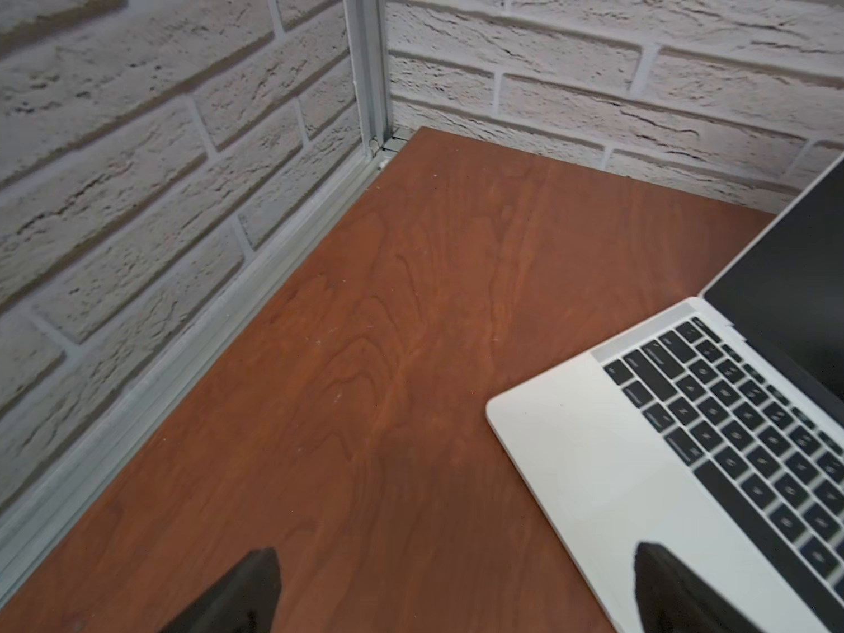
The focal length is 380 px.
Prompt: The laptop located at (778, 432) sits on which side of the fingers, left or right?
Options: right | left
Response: right

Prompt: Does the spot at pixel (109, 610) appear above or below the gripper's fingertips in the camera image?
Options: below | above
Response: below

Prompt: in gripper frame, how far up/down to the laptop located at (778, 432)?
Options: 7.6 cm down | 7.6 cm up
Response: 7.6 cm down

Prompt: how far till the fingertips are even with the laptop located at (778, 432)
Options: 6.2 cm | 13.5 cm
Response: 13.5 cm

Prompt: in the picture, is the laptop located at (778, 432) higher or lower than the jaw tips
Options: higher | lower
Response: higher

